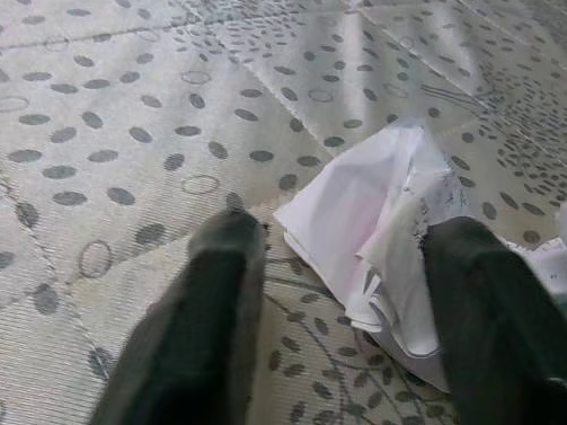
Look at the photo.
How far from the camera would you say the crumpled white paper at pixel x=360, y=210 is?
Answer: 128 mm
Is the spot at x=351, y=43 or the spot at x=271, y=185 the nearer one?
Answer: the spot at x=271, y=185
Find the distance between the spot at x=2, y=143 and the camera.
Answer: 136 mm
